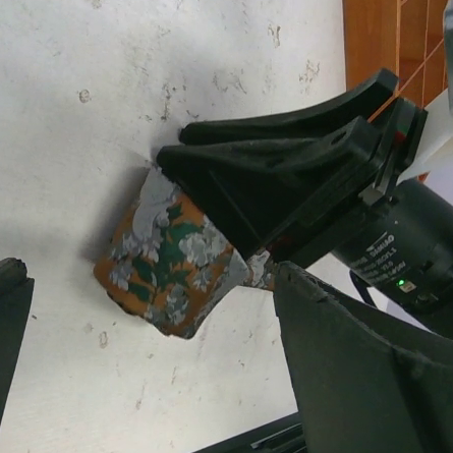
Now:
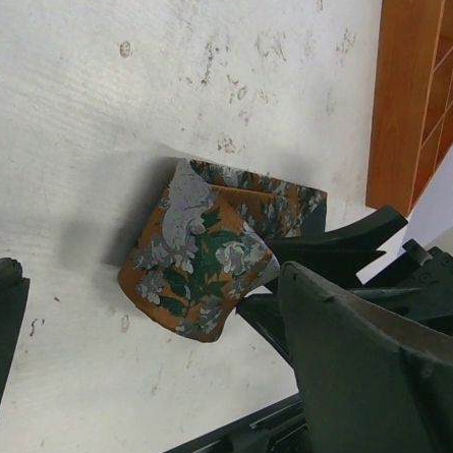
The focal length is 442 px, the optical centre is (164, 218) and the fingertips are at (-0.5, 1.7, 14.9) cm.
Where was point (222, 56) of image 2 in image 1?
[180, 94]
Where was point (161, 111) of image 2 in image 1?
[123, 146]
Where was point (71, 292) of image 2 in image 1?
[48, 311]
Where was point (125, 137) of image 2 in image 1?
[90, 171]
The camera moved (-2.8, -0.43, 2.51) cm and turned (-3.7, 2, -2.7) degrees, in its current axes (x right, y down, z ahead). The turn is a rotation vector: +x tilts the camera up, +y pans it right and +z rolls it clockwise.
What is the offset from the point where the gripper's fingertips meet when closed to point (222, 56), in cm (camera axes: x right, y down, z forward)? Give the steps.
Match in image 1: (180, 94)
Lens distortion: small
Without the rotation = (180, 94) rotated by (3.7, -2, 2.7) degrees = (171, 63)
Disparity in x = 171 - 222 = -51 px
Pixels from centre = 171 - 164 = 7 px
Depth = (focal length * move right - pixels from centre * move ahead) / disparity = (442 * (-2.8) - 7 * 2.51) / (-51) = (-1237.6 - 17.57) / (-51) = -1255.17 / (-51) = 24.6 cm
Right of the camera = (x - centre x) * depth / focal length = (222 - 164) * 24.6 / 442 = 3.2 cm
Down from the camera = (y - centre y) * depth / focal length = (56 - 218) * 24.6 / 442 = -9.0 cm
Offset = (right, down, depth) - fingertips = (3.2, -9.0, 24.6) - (-0.5, 1.7, 14.9) = (3.7, -10.7, 9.7) cm
Is that point where the fingertips would close? no
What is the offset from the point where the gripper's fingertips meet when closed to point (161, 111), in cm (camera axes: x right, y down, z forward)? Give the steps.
Match in image 1: (123, 146)
Lens distortion: small
Without the rotation = (123, 146) rotated by (3.7, -2, 2.7) degrees = (111, 114)
Disparity in x = 111 - 161 = -50 px
Pixels from centre = 111 - 164 = -53 px
Depth = (focal length * move right - pixels from centre * move ahead) / disparity = (442 * (-2.8) - (-53) * 2.51) / (-50) = (-1237.6 - (-133.03)) / (-50) = -1104.57 / (-50) = 22.1 cm
Right of the camera = (x - centre x) * depth / focal length = (161 - 164) * 22.1 / 442 = -0.2 cm
Down from the camera = (y - centre y) * depth / focal length = (111 - 218) * 22.1 / 442 = -5.4 cm
Offset = (right, down, depth) - fingertips = (-0.2, -5.4, 22.1) - (-0.5, 1.7, 14.9) = (0.3, -7.1, 7.2) cm
Is that point where the fingertips would close? no
